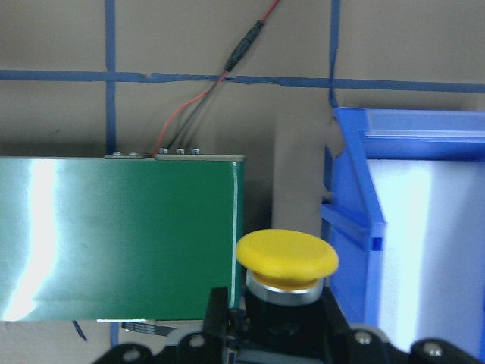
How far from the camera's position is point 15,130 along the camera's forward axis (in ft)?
1.213

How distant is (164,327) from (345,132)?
0.253m

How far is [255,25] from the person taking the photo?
0.369 m

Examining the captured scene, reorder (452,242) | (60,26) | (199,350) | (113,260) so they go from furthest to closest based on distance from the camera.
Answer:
(452,242) > (60,26) > (113,260) > (199,350)

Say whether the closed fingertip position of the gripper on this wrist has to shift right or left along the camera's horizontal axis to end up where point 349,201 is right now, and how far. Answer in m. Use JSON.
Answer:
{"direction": "right", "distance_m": 0.087}

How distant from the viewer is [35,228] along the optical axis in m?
0.315

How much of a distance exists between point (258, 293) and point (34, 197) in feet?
0.855

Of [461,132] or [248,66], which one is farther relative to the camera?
[248,66]

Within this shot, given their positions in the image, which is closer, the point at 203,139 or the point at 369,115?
the point at 369,115

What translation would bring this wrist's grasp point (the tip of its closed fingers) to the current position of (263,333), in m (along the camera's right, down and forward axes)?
(-0.004, 0.001, -0.025)

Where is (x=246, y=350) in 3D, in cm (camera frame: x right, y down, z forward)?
(0.1, 6.3, 13.1)

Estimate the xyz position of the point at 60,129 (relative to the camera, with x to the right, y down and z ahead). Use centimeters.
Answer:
(-19.4, -5.6, 37.3)

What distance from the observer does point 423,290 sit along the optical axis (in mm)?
388

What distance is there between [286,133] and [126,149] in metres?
0.175

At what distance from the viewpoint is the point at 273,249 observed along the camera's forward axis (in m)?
0.144

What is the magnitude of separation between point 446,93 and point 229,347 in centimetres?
38.9

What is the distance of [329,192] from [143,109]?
0.223 meters

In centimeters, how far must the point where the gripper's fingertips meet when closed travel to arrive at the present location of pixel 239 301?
17.6

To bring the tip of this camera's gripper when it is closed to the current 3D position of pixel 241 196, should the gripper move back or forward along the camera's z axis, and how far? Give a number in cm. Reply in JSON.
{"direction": "forward", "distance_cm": 16.7}

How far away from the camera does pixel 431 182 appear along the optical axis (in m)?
0.375

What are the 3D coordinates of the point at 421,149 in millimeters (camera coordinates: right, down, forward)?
(177, -33, 350)

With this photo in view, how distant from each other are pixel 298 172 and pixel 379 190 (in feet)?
0.290

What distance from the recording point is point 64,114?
371 mm

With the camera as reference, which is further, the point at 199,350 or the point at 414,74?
the point at 414,74

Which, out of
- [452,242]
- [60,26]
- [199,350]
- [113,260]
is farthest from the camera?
[452,242]

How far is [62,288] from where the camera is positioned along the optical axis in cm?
32.2

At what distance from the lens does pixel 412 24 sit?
384mm
